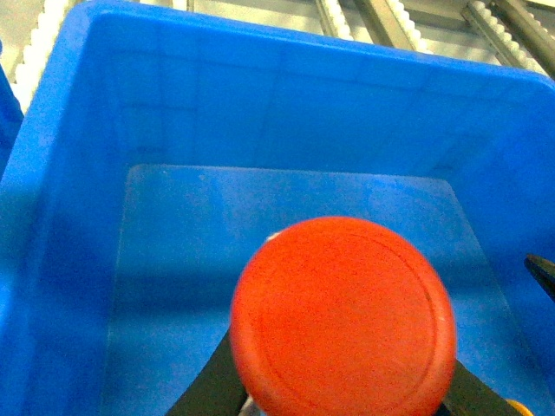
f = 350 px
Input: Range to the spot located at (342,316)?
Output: 6.2 centimeters
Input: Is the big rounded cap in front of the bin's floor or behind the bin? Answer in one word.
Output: Front
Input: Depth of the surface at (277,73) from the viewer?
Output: 28.0 centimeters
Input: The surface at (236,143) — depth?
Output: 34.8 centimeters
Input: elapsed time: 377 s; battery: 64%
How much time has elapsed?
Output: The elapsed time is 377 s.
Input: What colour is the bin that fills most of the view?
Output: The bin is blue.
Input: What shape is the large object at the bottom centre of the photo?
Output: Round, like a dome
